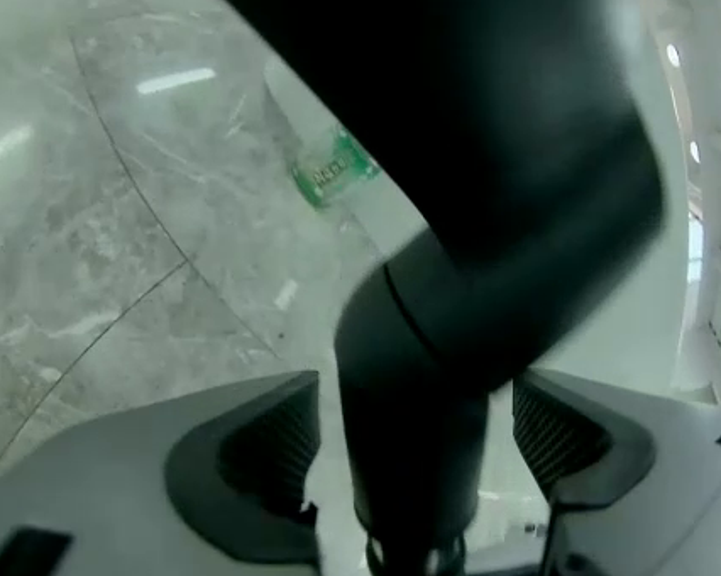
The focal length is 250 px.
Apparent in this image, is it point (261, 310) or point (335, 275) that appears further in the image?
point (335, 275)

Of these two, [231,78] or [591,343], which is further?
[591,343]

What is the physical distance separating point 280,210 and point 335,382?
28.3 centimetres

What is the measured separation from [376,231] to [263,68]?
39.4 centimetres

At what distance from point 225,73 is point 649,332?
37.98 inches

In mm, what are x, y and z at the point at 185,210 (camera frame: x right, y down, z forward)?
(-225, -89, 298)

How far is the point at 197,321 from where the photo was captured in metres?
0.297

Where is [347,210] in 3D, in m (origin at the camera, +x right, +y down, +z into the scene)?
(-0.028, -0.149, 0.491)

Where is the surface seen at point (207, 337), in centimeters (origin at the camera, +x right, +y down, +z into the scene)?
(-18.4, 6.2, 30.2)

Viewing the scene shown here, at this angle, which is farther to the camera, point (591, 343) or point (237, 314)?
point (591, 343)

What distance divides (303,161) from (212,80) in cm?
20.9

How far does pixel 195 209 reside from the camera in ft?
1.009

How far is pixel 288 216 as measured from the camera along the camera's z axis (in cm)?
40.3

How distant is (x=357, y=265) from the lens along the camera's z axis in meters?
0.492

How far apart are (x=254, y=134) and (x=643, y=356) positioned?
0.932m

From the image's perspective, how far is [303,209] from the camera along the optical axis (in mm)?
424

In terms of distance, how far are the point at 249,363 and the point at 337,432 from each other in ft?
0.589

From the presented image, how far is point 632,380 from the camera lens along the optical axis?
0.430 m

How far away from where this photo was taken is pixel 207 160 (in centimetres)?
31.9

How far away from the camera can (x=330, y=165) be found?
35.7 centimetres

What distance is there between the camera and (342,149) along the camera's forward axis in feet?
1.076
